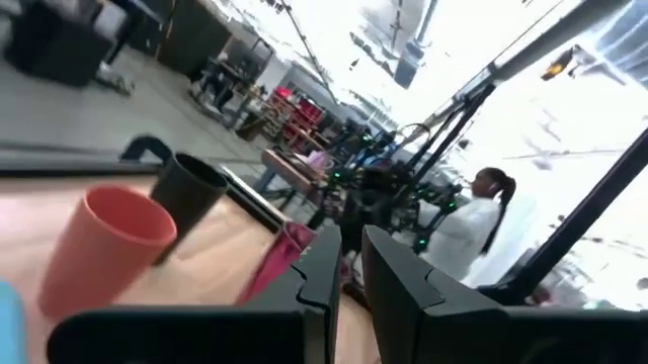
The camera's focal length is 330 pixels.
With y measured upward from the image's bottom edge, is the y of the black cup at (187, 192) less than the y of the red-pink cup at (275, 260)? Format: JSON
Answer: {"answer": "no"}
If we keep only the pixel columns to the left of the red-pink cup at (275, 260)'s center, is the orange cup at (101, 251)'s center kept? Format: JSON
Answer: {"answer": "yes"}
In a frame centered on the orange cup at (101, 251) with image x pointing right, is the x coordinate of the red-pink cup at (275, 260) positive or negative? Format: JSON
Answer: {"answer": "positive"}
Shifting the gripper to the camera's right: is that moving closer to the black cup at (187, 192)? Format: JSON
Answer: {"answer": "no"}
